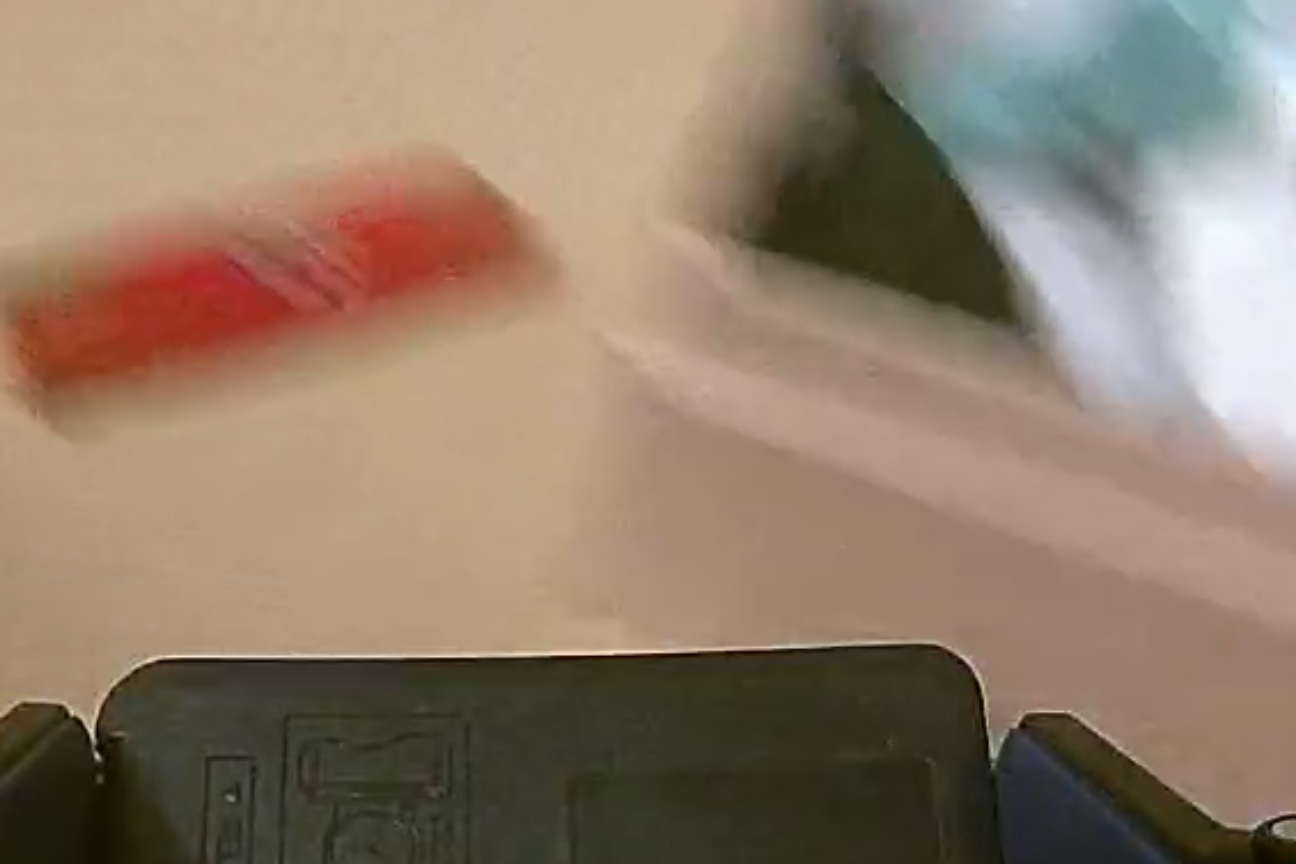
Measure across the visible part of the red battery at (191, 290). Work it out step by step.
True size ≈ 8.5 cm
Opposite edges: (7, 340), (510, 204)
Size in the image = √((510 − 7)² + (340 − 204)²) = 521 px
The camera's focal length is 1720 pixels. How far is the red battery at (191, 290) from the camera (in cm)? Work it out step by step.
Depth = focal length × true size / size in the image = 1720 × 8.5 / 521 = 28.1 cm
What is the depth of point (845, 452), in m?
0.19
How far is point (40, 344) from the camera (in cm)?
25.0
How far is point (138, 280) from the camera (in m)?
0.26
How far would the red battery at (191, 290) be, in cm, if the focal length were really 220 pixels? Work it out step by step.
Depth = focal length × true size / size in the image = 220 × 8.5 / 521 = 3.6 cm
